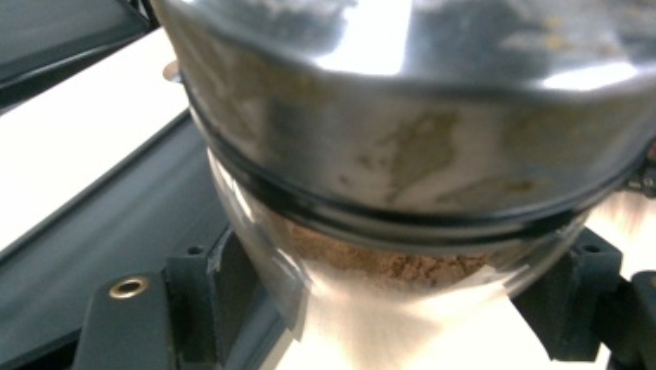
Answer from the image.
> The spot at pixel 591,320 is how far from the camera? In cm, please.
7.1 cm
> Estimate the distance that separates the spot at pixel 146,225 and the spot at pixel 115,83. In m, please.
0.194 m
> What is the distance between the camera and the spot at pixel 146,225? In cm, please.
29.9 cm
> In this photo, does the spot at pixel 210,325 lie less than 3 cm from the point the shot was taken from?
No
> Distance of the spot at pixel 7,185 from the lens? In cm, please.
32.2 cm
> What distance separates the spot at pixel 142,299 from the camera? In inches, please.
2.5 in
